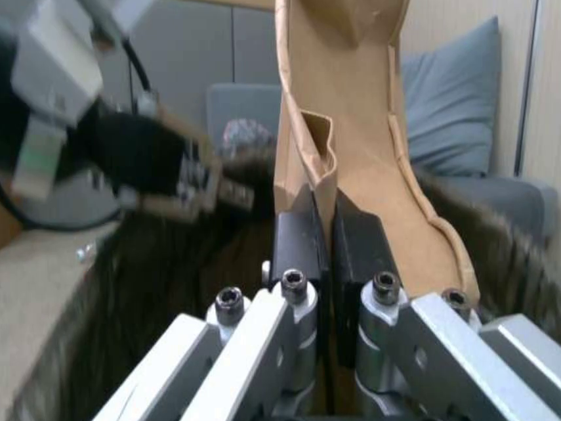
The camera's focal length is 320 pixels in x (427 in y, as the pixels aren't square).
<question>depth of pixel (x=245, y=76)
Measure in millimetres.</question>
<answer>About 1865 mm.</answer>
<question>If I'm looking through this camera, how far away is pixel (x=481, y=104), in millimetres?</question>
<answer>Roughly 985 mm.</answer>
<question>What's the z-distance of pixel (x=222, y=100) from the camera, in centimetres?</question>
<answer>I'd say 170.8 cm.</answer>
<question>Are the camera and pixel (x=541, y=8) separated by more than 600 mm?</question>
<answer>yes</answer>
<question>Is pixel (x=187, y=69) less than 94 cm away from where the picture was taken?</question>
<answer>no</answer>
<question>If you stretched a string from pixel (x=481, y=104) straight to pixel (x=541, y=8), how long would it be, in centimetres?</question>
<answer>Estimated: 23.9 cm.</answer>
